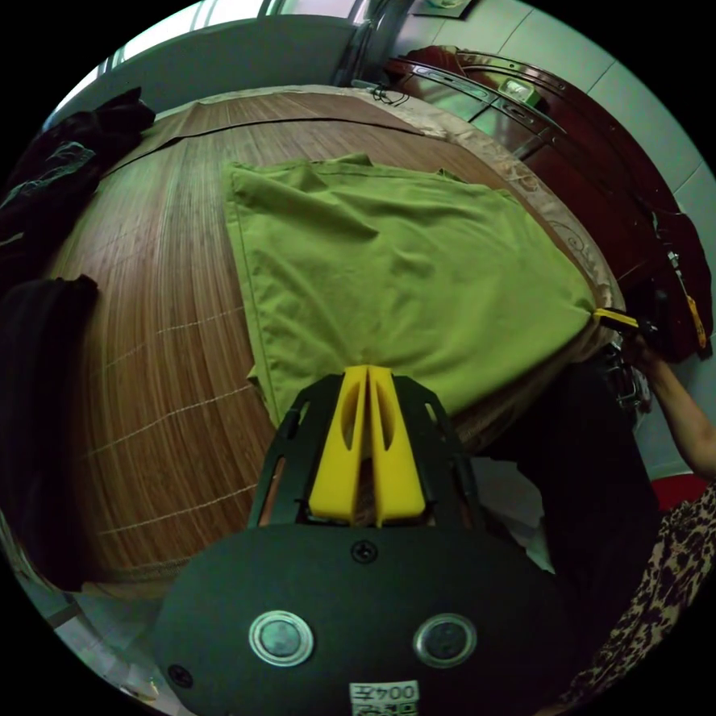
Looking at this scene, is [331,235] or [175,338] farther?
[331,235]

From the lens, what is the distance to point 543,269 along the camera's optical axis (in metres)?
0.38

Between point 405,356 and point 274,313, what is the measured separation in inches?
4.95

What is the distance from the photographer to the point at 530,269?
35.5 centimetres

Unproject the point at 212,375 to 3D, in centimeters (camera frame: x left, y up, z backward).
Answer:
(13.0, -1.4, -17.8)

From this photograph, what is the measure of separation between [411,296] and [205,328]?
216 millimetres

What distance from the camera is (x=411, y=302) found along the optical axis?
0.24 meters

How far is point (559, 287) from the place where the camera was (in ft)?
1.22

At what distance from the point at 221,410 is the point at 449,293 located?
27.4 cm

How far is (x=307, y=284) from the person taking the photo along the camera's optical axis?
8.48 inches

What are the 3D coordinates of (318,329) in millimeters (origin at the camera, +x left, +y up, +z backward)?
(35, 26, -201)

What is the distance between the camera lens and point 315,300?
8.31 inches

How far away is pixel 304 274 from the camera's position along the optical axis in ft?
0.72

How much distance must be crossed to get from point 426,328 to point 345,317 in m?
0.09

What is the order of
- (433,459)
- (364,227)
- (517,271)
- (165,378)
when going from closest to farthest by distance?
(433,459) < (165,378) < (364,227) < (517,271)

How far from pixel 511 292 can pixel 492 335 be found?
0.386 feet

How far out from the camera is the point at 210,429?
161 mm

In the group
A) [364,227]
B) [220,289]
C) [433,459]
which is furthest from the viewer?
[364,227]

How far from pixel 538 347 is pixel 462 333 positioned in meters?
0.15

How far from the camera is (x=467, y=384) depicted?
0.21 m

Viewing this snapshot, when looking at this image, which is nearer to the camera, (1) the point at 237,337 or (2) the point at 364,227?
(1) the point at 237,337

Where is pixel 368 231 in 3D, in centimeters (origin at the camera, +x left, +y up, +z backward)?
(-1.3, 16.4, -26.9)
